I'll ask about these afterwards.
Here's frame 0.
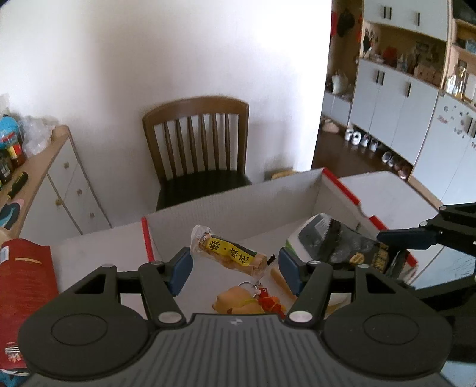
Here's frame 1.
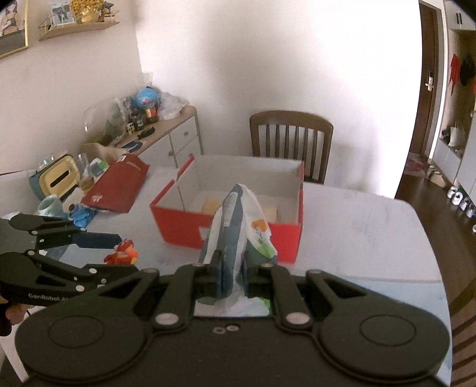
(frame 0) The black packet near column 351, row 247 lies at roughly 153 mm from the camera.
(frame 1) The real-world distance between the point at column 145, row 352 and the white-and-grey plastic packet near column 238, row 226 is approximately 98 mm.
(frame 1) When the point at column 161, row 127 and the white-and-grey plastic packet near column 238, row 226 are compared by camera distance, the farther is the point at column 161, row 127.
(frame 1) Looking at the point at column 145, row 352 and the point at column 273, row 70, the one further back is the point at column 273, row 70.
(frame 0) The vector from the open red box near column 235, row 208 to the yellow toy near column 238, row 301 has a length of 125 mm.
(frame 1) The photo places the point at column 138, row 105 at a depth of 1111 mm.
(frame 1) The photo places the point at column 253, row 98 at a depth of 1094 mm.
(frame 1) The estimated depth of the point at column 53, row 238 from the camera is 173 mm.
